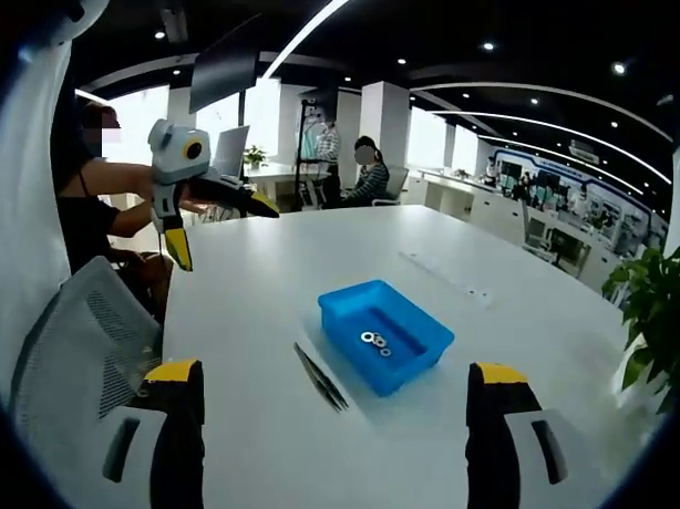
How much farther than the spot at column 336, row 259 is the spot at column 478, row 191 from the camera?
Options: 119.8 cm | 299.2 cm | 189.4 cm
189.4 cm

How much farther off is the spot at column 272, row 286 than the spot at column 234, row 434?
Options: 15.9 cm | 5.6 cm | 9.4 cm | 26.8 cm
26.8 cm

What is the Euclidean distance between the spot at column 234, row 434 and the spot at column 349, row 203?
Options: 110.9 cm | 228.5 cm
228.5 cm

